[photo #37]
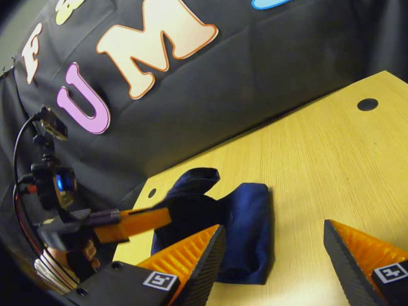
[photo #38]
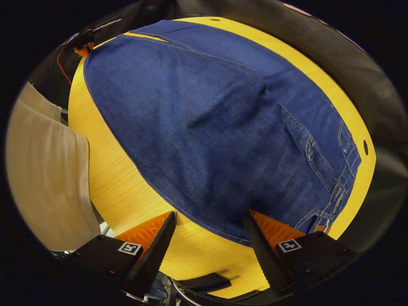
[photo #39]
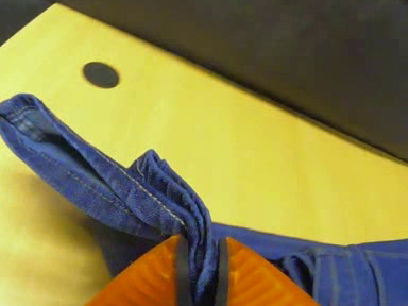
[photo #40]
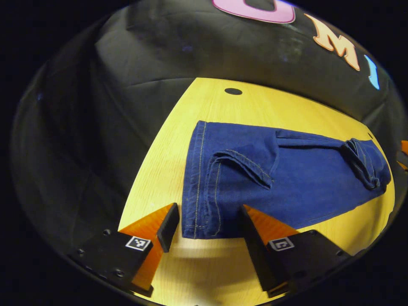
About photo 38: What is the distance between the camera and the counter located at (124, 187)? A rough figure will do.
5 inches
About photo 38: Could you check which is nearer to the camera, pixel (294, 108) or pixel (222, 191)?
Pixel (222, 191)
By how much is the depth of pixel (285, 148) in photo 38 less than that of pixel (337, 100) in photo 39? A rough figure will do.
15 inches
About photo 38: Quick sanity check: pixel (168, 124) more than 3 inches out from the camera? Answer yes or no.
Yes
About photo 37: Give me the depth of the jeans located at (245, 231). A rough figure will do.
13 inches
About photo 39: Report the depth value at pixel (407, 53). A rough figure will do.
18 inches
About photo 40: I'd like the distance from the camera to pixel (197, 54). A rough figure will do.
13 inches
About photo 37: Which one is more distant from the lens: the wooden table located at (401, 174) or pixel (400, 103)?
Pixel (400, 103)
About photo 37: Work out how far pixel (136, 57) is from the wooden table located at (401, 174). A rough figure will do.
30 inches
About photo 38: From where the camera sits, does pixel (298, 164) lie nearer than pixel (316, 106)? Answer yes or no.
Yes
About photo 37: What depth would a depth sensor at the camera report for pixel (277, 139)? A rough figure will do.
21 inches
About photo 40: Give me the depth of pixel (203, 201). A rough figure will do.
5 inches
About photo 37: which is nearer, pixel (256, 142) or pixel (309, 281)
Pixel (309, 281)
